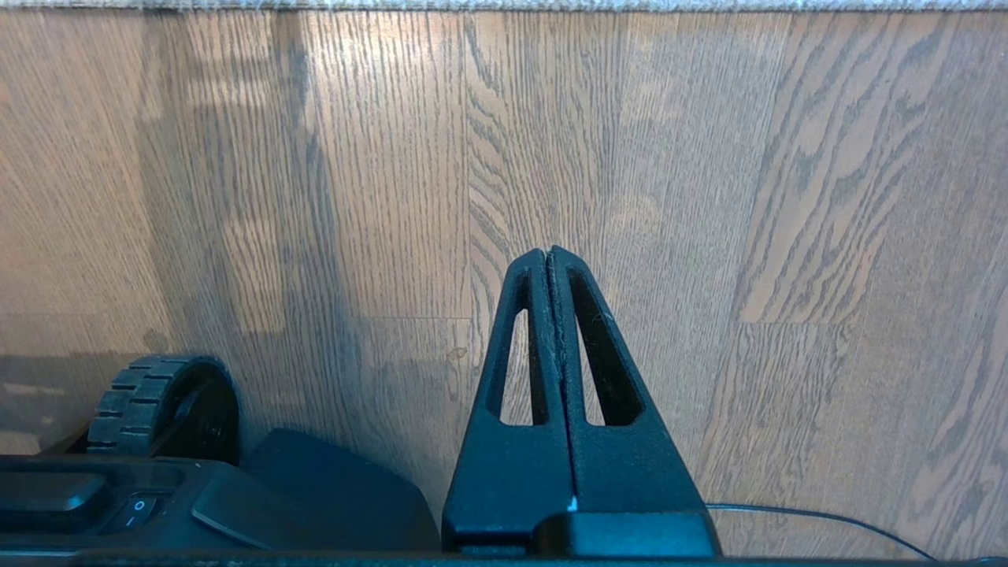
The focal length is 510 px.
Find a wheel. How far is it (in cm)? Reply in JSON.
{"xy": [173, 388], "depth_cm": 44.0}
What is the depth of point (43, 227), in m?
0.472
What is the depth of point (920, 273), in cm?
46.4
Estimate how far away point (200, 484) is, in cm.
34.3
